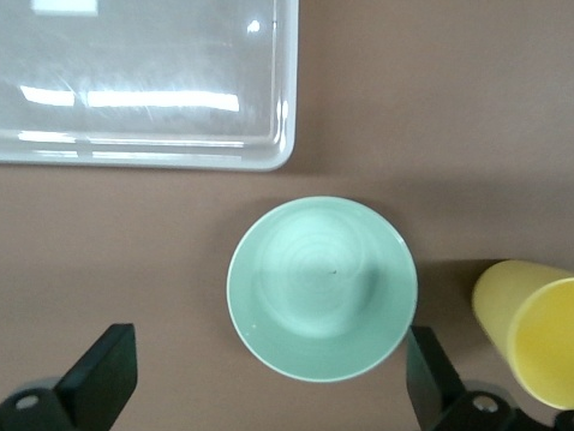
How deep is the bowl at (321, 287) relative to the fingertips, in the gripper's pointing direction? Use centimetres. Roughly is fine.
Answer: 16 centimetres.
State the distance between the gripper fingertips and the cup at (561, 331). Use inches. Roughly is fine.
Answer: 9 inches.
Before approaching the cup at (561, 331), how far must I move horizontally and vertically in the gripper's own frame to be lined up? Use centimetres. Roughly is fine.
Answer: 18 centimetres to the right, 5 centimetres down.
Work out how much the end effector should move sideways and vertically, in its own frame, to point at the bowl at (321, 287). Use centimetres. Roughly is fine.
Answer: 2 centimetres to the right, 3 centimetres down.
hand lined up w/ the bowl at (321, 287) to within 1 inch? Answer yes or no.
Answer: No.
